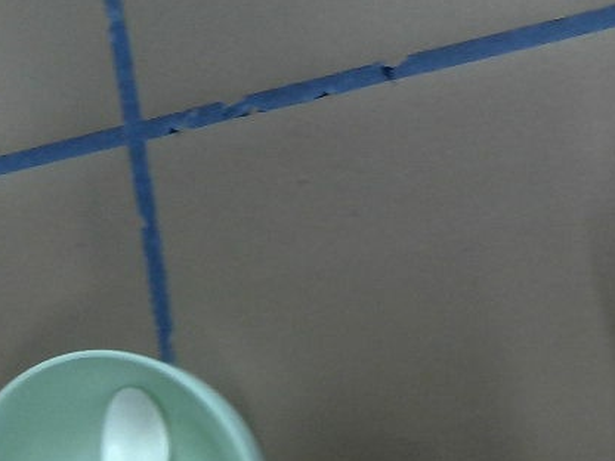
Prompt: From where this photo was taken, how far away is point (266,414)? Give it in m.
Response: 0.313 m, roughly.

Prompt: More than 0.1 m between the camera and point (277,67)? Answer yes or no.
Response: Yes.

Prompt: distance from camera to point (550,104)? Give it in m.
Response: The camera is 0.295 m from point (550,104).

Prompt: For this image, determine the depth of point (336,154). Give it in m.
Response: Around 0.317 m.

